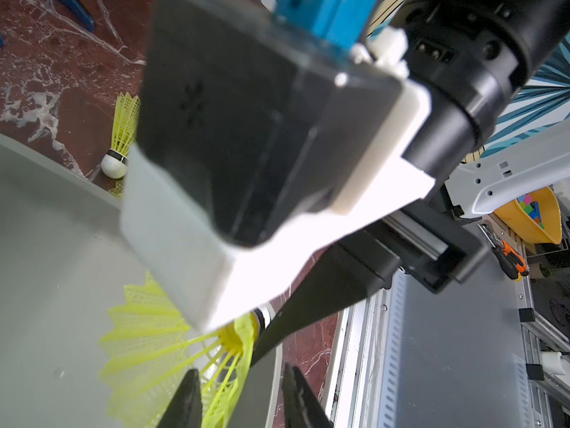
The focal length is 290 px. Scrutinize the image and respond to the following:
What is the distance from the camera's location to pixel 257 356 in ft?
0.463

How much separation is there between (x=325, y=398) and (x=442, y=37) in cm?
38.9

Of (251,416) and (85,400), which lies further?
(251,416)

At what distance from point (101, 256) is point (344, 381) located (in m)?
0.342

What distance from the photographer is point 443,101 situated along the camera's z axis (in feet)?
0.380

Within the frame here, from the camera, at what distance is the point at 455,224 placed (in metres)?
0.105

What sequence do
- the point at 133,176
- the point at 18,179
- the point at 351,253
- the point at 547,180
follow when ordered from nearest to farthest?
the point at 133,176, the point at 351,253, the point at 18,179, the point at 547,180

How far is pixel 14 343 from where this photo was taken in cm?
20.8

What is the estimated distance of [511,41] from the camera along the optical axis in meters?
0.115

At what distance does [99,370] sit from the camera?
0.241 meters

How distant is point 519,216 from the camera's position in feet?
2.849

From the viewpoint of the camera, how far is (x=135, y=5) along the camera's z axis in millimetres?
387

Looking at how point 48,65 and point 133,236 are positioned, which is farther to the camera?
point 48,65

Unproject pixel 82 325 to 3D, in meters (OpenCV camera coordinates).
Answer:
(-0.184, 0.095, 0.241)

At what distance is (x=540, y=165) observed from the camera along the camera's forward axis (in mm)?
383

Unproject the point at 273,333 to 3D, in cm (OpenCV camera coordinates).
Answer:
(-0.6, 5.1, 13.3)

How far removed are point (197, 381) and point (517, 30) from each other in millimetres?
152

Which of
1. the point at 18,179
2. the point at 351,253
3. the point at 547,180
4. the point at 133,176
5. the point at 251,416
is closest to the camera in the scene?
the point at 133,176

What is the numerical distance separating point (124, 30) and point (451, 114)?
0.417 metres

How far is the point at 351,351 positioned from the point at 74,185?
397 millimetres

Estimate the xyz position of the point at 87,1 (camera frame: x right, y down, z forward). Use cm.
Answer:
(-25.4, -25.6, 34.1)

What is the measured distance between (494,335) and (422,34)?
0.736 meters

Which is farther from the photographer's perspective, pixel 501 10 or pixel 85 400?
pixel 85 400
